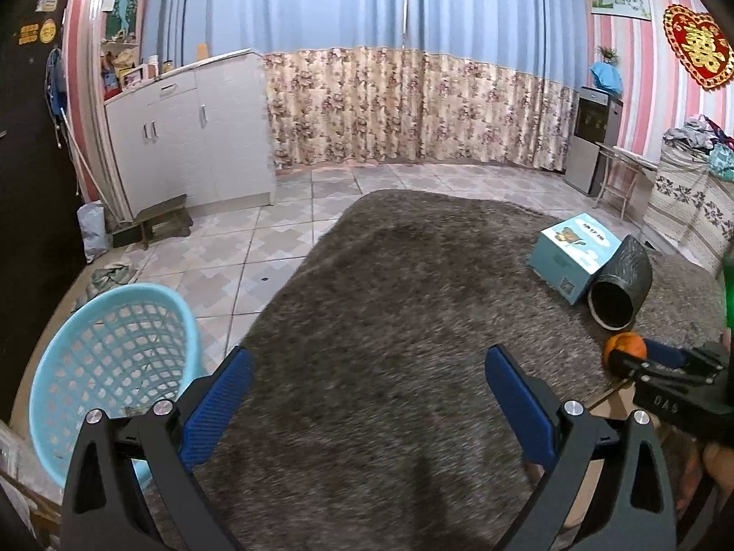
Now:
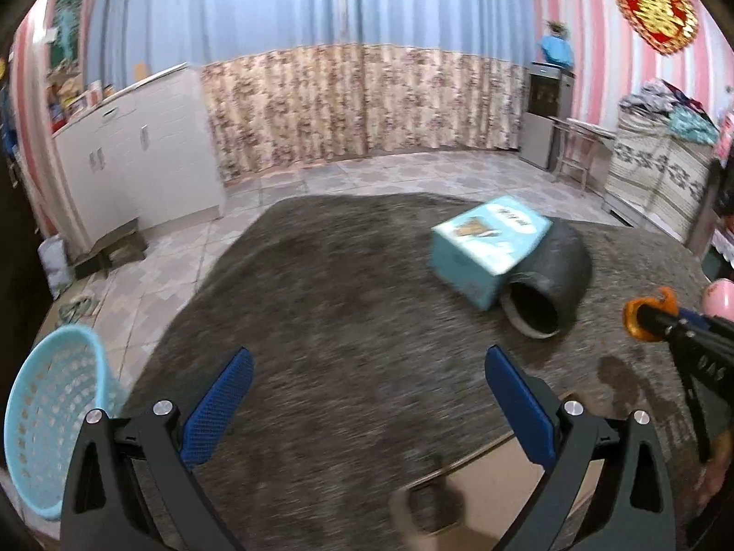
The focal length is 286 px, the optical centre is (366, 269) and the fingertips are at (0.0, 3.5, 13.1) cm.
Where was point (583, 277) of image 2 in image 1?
[647, 286]
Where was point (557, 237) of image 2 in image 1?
[629, 250]
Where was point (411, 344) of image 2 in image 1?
[524, 325]
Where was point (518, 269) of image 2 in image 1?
[602, 272]
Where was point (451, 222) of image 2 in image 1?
[551, 229]
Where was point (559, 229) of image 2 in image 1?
[630, 244]
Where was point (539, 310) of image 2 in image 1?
[619, 305]
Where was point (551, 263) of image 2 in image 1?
[626, 271]
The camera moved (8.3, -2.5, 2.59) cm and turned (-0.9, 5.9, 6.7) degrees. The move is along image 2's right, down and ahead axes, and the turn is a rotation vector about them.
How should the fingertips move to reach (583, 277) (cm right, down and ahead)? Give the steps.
Same point in image 1: (647, 286)
Lens distortion: too large to triangulate
Depth: about 17.3 cm
Right of the camera: about 16.7 cm
Down from the camera: about 0.6 cm
Offset = (right, down, depth) - fingertips = (16.7, 0.6, 17.3) - (0.0, 3.5, 13.1) = (16.7, -2.9, 4.2) cm
Between the fingers? no
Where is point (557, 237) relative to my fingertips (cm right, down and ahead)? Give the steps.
Same point in image 1: (629, 250)
Lens distortion: too large to triangulate
Depth: about 17.9 cm
Right of the camera: about 14.4 cm
Down from the camera: about -2.4 cm
Offset = (right, down, depth) - fingertips = (14.4, -2.4, 17.9) - (0.0, 3.5, 13.1) = (14.4, -5.9, 4.8) cm
Between the fingers? no
